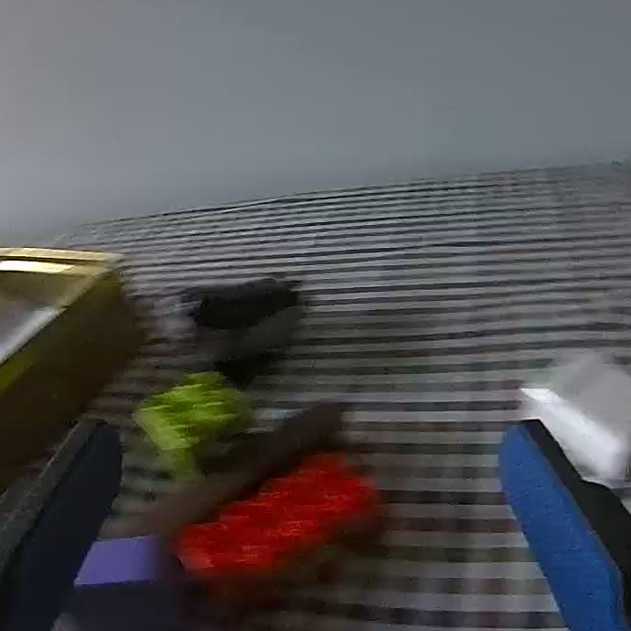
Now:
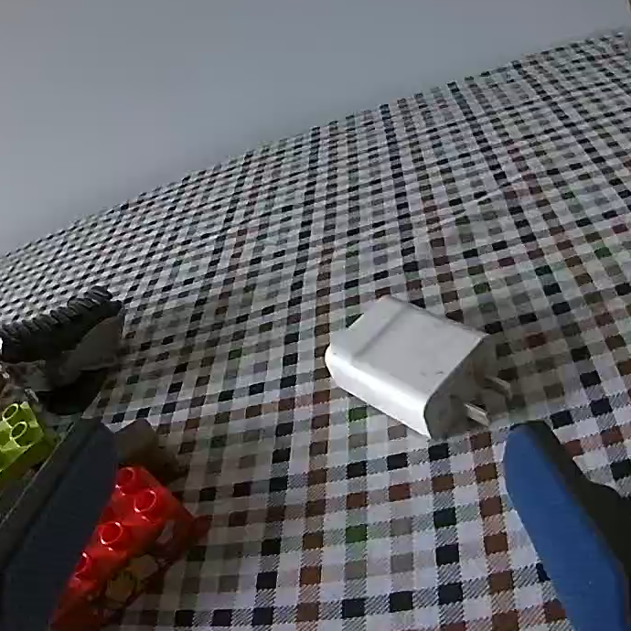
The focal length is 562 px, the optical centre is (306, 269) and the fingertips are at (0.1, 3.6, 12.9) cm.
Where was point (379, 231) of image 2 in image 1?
[557, 287]
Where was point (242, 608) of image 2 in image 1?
[422, 609]
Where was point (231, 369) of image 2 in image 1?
[415, 383]
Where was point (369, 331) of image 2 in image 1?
[567, 375]
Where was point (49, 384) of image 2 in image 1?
[222, 356]
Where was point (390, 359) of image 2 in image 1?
[589, 403]
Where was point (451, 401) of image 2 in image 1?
out of view
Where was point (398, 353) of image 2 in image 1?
[596, 399]
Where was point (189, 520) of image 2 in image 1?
[374, 517]
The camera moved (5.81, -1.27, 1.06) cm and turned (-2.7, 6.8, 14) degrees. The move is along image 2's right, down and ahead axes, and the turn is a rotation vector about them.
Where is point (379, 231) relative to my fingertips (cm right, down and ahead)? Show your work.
Same point in image 1: (557, 287)
Lens distortion: too large to triangulate
Depth ≈ 26.8 cm
Right of the camera = (x - centre x) · depth / focal length = (379 - 306) · 26.8 / 562 = 3.5 cm
Down from the camera = (y - centre y) · depth / focal length = (231 - 269) · 26.8 / 562 = -1.8 cm
Offset = (right, down, depth) - fingertips = (3.5, -1.8, 26.8) - (0.1, 3.6, 12.9) = (3.4, -5.4, 13.9) cm
Between the fingers? no
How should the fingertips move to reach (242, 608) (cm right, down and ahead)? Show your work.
Same point in image 1: (422, 609)
Lens distortion: too large to triangulate
Depth ≈ 13.9 cm
Right of the camera ≈ -1.8 cm
Down from the camera ≈ 9.7 cm
Offset = (right, down, depth) - fingertips = (-1.8, 9.7, 13.9) - (0.1, 3.6, 12.9) = (-1.9, 6.1, 1.0) cm
Between the fingers? no
